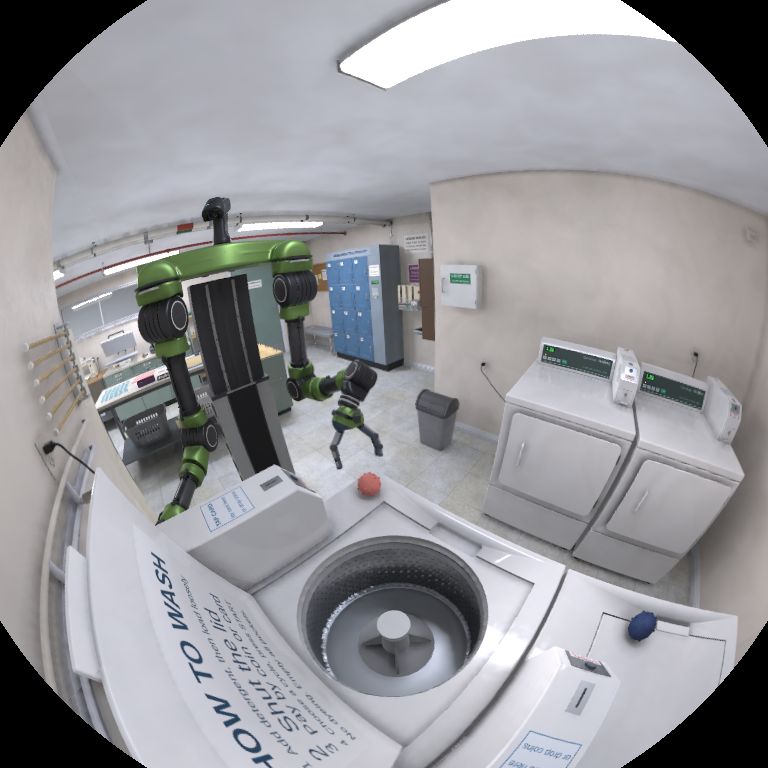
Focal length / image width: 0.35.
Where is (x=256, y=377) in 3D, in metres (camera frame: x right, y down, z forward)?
(-0.492, -0.025, 0.971)

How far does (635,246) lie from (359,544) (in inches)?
83.29

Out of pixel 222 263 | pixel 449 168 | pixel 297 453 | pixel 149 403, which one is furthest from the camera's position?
pixel 149 403

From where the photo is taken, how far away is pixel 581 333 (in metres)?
1.511

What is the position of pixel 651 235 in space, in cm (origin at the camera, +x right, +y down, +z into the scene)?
(165.7, -92.0, 90.5)

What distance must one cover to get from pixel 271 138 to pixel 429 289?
1.811 m

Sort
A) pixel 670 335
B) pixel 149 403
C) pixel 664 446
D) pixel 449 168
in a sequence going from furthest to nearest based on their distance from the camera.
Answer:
1. pixel 149 403
2. pixel 449 168
3. pixel 670 335
4. pixel 664 446

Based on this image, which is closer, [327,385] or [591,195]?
[327,385]

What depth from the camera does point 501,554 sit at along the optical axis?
0.518m

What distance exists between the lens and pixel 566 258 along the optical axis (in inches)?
55.19

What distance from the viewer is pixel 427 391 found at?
2310 mm

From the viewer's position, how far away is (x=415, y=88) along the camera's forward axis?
0.583m

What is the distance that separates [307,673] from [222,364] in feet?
3.060

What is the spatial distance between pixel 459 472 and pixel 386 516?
1528 millimetres

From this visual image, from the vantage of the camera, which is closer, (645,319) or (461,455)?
(645,319)

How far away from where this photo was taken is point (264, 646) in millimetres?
261

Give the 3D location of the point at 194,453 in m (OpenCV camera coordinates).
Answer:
(-0.548, 0.201, 0.636)

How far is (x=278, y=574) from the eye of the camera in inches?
19.57

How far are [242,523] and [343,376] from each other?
0.490 meters

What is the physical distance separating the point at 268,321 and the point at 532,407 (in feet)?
16.504

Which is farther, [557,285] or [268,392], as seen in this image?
[557,285]

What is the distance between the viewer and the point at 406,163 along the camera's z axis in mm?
1419

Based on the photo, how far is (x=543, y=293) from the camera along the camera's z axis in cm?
161.5
